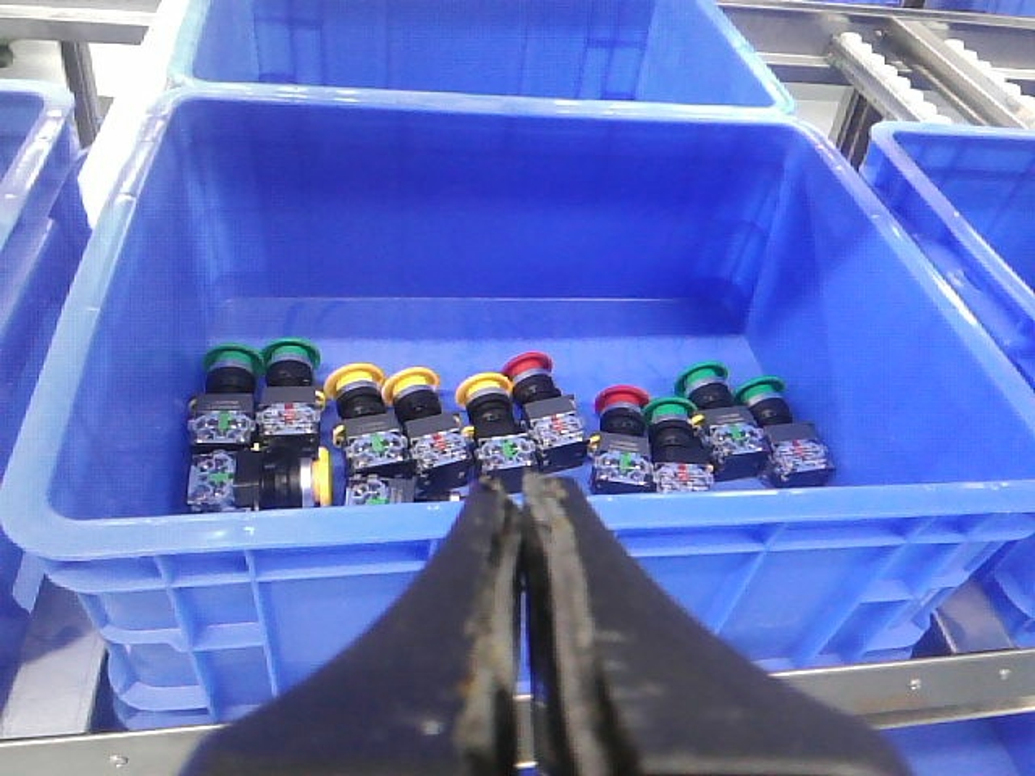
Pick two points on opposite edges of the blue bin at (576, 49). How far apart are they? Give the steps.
Physical size ≈ 42.4 cm
Edges: (183, 28), (757, 56)
Size in pixels = √((757 - 183)² + (56 - 28)²) = 575 px
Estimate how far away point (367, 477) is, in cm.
45.0
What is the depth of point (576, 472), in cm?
50.5
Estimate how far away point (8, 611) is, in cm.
36.1
